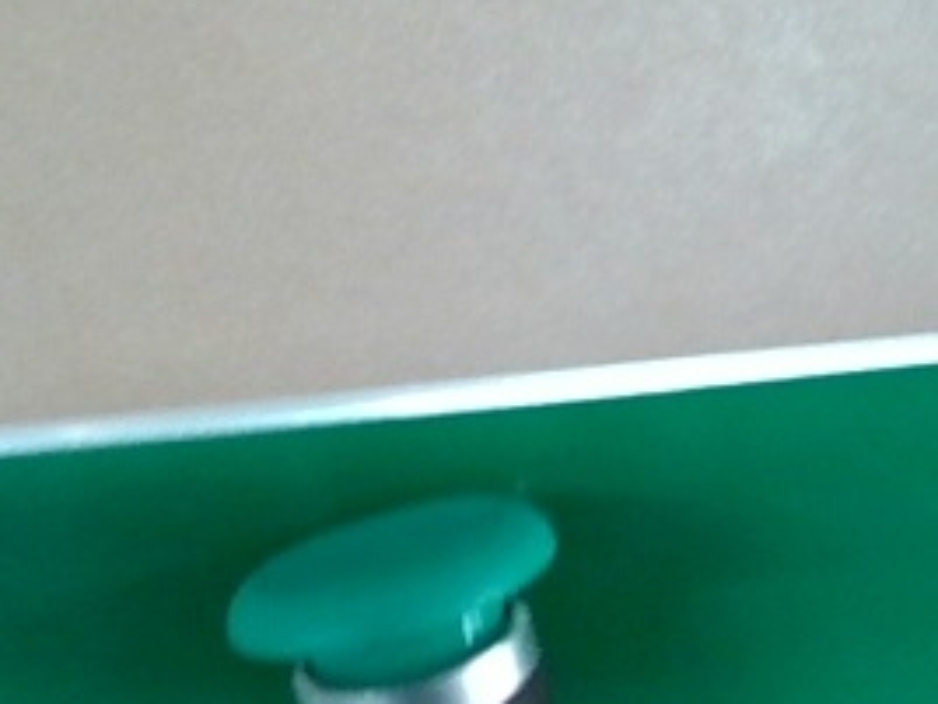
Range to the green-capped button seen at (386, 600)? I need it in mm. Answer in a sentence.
The camera sees the green-capped button seen at (386, 600) at a depth of 155 mm.
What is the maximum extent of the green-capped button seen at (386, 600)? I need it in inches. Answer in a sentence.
In the real world, the longest dimension of the green-capped button seen at (386, 600) is about 1.6 in.
